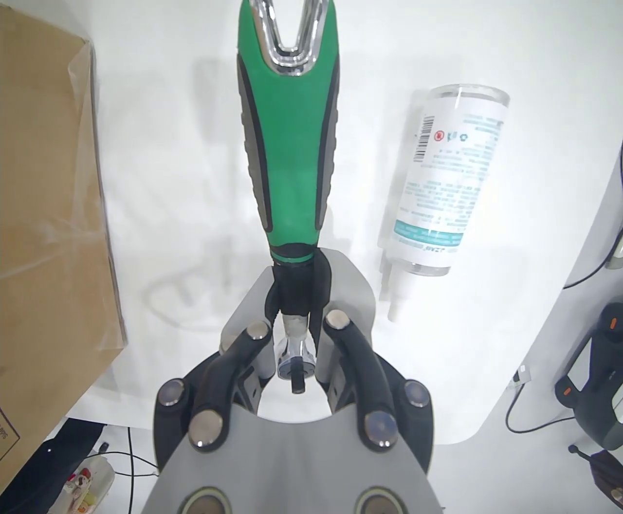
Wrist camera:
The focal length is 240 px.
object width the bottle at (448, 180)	3.6 cm
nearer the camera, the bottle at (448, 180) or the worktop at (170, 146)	the bottle
